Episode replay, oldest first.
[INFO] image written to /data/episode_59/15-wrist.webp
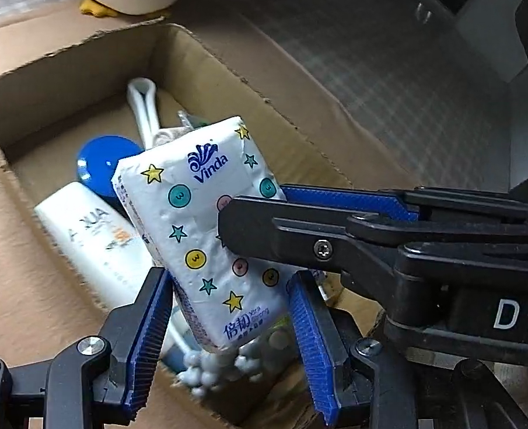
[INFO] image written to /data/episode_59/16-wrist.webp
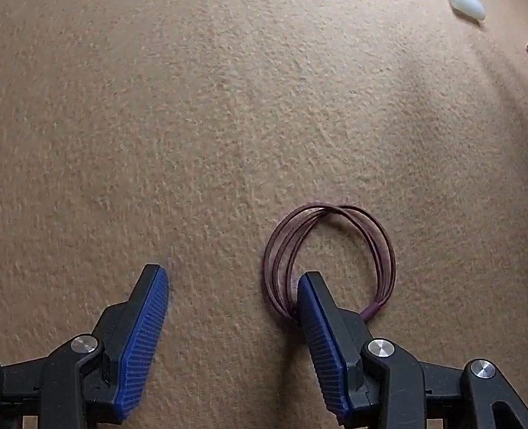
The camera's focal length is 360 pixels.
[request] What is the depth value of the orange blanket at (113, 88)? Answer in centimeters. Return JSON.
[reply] {"estimate_cm": 14.0}
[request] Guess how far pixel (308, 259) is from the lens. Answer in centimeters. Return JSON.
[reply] {"estimate_cm": 13.2}
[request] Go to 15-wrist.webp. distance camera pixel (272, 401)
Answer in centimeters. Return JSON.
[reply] {"estimate_cm": 20.1}
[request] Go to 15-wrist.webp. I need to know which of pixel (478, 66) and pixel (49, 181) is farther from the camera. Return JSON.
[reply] {"estimate": "pixel (478, 66)"}
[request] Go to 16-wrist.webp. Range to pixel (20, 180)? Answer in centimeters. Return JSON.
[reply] {"estimate_cm": 12.0}
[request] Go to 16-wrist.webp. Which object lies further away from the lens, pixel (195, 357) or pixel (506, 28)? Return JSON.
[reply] {"estimate": "pixel (506, 28)"}
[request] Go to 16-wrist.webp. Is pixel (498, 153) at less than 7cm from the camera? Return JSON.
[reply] {"estimate": false}
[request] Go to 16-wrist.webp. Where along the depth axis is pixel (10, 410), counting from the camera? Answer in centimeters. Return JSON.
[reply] {"estimate_cm": 6.1}
